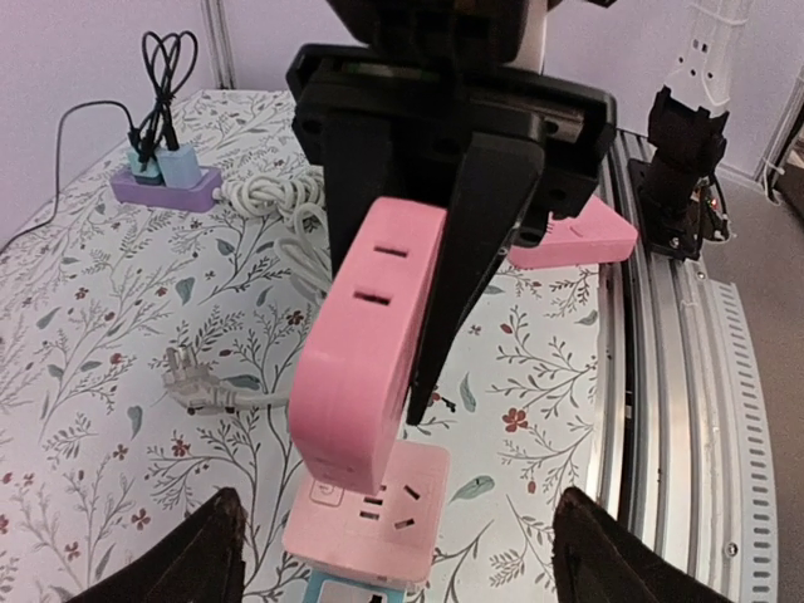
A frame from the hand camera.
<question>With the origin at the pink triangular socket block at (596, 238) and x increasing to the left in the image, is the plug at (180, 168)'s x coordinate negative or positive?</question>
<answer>Positive.</answer>
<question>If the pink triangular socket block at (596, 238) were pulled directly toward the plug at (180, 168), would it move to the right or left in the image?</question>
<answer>Left.</answer>
